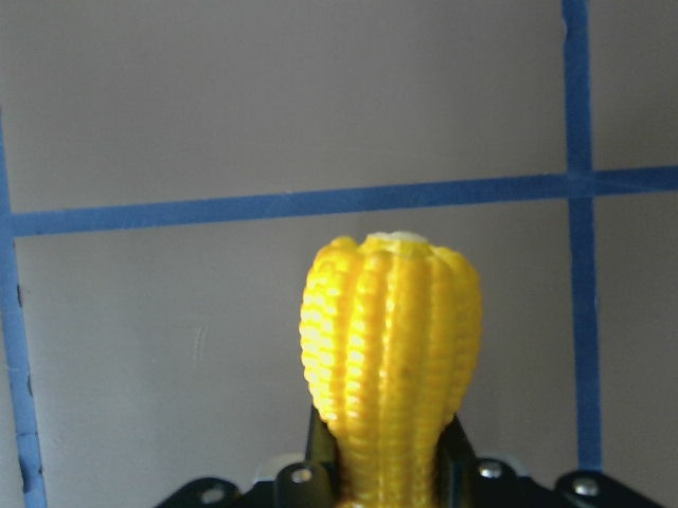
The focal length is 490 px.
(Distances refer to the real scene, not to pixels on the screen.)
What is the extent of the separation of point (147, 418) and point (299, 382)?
2.67 inches

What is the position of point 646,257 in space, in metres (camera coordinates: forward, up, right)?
(0.193, -0.002, 0.120)

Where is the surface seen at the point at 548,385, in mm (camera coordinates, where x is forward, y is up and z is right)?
(199, -54, 83)

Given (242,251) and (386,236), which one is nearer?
(386,236)

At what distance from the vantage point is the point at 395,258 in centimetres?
12.9

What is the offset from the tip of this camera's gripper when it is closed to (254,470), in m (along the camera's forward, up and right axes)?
(0.049, -0.034, -0.050)

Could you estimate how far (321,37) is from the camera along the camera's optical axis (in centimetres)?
19.2

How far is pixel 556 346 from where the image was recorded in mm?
198

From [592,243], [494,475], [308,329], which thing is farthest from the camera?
[592,243]

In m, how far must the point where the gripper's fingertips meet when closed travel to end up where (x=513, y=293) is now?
0.08

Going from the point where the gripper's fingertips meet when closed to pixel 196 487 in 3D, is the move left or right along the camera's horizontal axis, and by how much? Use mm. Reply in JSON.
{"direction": "left", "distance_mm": 43}

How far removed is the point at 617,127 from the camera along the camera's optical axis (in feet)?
0.62

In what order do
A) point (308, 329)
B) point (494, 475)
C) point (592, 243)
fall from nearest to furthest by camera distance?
point (494, 475), point (308, 329), point (592, 243)

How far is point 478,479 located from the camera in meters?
0.11

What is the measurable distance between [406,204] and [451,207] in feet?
0.06

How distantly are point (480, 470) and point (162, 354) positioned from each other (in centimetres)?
14.3

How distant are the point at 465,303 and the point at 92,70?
0.17 meters

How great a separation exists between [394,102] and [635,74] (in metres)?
0.09

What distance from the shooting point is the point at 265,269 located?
0.661ft

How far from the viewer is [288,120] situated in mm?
196

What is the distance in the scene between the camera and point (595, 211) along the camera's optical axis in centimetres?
19.2

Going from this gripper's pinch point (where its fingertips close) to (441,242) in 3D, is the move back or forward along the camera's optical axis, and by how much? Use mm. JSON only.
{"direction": "forward", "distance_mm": 36}

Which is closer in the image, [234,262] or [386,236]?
[386,236]

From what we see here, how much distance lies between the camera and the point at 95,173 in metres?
0.20

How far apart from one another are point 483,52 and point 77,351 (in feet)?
0.68

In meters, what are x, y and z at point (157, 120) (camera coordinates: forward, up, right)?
(0.199, 0.054, -0.076)
